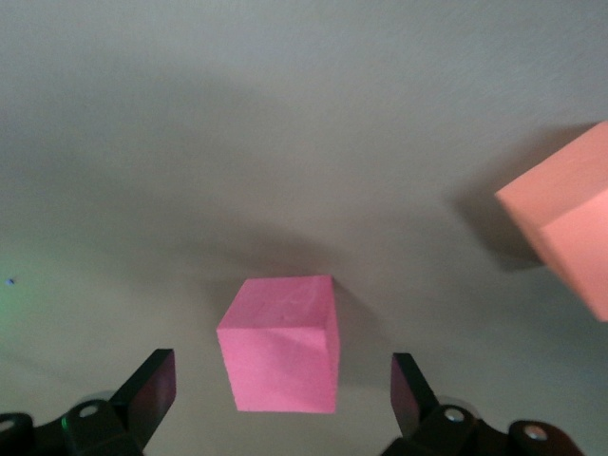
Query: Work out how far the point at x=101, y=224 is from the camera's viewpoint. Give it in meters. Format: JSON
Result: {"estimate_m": 0.254}
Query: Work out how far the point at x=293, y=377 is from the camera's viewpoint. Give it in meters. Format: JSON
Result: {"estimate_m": 0.193}
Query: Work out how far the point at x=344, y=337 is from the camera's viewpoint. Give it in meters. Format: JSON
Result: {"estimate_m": 0.258}
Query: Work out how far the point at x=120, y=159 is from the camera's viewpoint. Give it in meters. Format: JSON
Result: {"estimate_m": 0.235}
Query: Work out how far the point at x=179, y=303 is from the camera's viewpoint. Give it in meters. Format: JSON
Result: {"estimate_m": 0.268}
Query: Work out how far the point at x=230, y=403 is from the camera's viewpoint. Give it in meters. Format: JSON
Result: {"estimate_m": 0.296}
